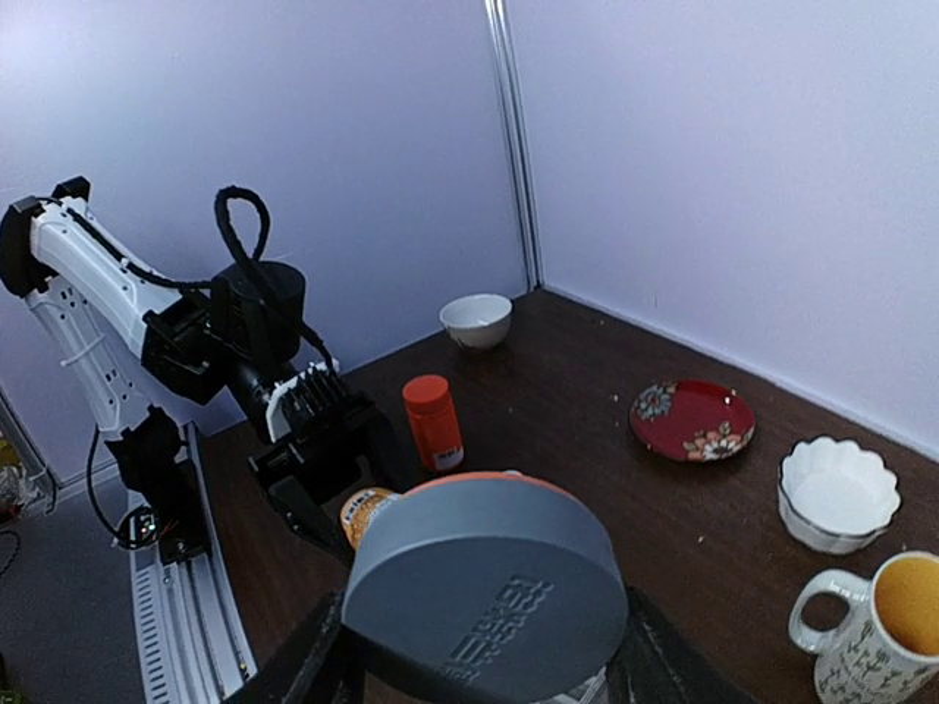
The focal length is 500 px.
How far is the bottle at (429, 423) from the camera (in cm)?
57.0
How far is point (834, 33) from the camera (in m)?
0.381
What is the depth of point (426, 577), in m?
0.071
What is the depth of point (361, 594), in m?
0.073
